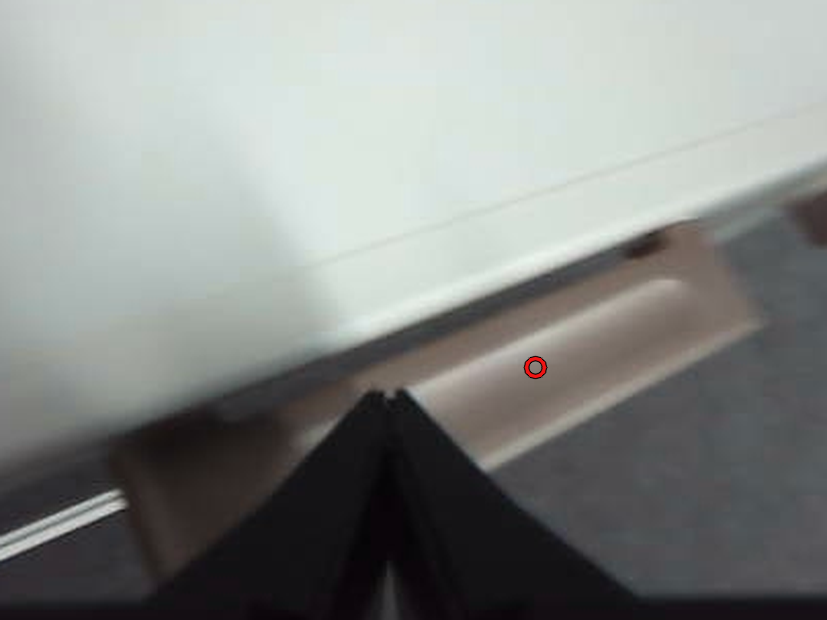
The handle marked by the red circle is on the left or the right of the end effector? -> From what I can see, right.
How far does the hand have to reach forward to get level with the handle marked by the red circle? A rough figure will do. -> 2 inches from the fingertips.
